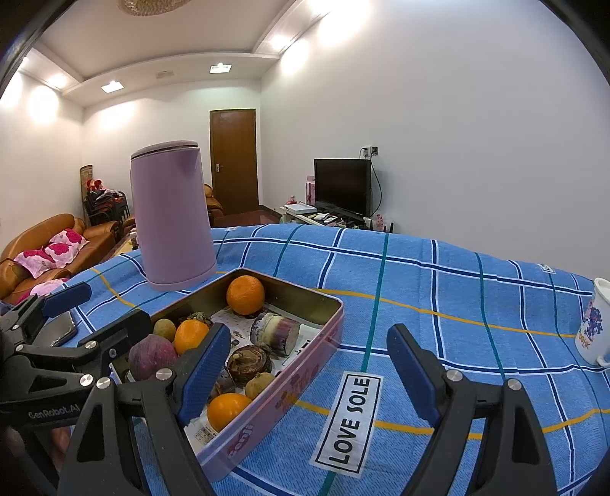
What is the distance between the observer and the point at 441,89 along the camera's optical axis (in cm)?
96.9

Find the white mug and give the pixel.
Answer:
(594, 324)

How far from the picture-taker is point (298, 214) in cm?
220.6

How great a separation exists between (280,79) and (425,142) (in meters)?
2.81

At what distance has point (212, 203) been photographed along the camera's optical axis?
10.480 ft

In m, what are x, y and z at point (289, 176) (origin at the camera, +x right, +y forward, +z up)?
(-0.258, 3.075, 1.182)

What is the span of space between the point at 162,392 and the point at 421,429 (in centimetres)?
17.6

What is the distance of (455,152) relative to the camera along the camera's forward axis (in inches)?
41.91

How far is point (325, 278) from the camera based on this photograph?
1.046 feet

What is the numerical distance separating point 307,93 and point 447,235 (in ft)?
7.38

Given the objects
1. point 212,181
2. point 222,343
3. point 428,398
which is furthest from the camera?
point 212,181

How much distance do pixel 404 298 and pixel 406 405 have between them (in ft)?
0.50

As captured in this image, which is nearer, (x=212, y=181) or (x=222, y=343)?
(x=222, y=343)

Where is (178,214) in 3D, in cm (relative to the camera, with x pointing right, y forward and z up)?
(-19.1, 30.2, 7.0)

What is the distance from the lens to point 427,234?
54.92 inches

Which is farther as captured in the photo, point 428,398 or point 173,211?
point 173,211

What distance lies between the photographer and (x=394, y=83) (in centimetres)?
124.7

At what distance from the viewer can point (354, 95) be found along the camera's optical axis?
64.41 inches
